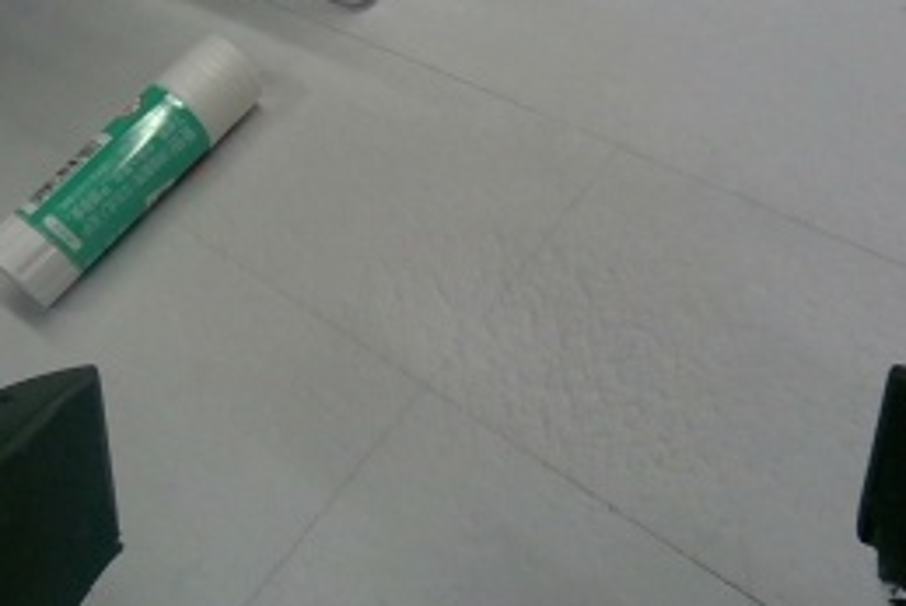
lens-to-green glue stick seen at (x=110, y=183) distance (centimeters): 22.0
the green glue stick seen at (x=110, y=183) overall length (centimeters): 9.5
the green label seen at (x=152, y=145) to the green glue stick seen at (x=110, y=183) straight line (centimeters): 1.7
